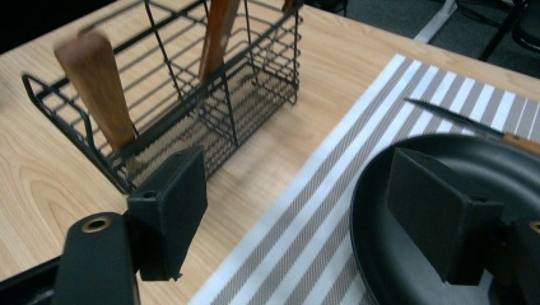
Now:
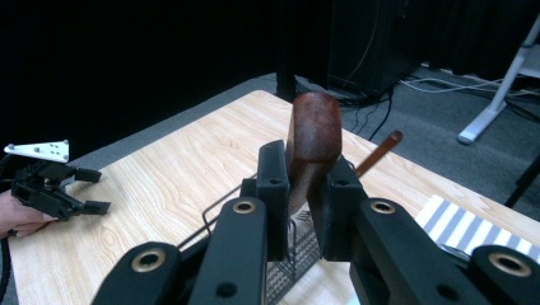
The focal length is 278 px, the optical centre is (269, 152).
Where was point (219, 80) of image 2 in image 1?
out of view
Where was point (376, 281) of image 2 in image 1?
on the gripper
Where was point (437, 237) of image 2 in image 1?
[399, 92]
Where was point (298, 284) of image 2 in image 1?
[242, 153]
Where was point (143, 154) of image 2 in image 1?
[38, 46]
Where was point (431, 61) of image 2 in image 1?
out of view
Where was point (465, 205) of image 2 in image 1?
[428, 60]
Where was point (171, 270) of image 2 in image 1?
on the gripper
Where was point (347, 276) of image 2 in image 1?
[302, 140]
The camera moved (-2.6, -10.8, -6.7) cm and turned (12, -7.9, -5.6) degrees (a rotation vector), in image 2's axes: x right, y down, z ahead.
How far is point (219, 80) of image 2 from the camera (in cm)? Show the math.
Match in image 1: out of view, so can't triangulate
Depth ≈ 149.5 cm
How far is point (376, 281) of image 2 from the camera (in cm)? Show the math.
Match in image 1: it moves with the camera, so can't triangulate
Depth ≈ 6.9 cm
